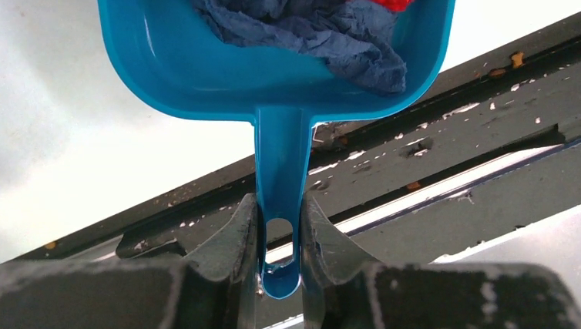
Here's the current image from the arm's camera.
Q: how far away is the spot at pixel (42, 299) from the camera in this shot
A: 1.3 inches.
Q: dist the spot at pixel (226, 83) to the spot at pixel (328, 259)?
A: 3.1 inches.
Q: Please tell me the depth of the spot at pixel (226, 83) as seen from the camera.
A: 5.0 inches.
Q: What is the distance between the camera and the spot at pixel (244, 253)?
A: 3.3 inches.
Q: what is distance between the spot at pixel (244, 253) and the spot at pixel (307, 253)
A: 0.6 inches.
